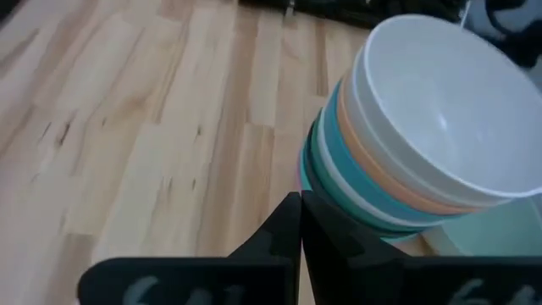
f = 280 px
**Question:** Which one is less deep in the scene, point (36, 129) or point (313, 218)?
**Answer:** Point (313, 218) is closer to the camera.

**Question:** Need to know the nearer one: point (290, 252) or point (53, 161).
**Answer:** I'd say point (290, 252).

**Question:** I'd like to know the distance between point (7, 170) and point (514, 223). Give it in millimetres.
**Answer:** The distance is about 592 mm.

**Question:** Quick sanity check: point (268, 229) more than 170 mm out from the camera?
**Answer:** No

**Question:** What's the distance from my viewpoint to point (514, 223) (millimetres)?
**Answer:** I'd say 337 mm.

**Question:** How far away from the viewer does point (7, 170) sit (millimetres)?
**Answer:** I'd estimate 293 mm.

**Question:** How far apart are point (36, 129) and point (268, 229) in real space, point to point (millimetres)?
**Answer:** Around 378 mm, point to point.

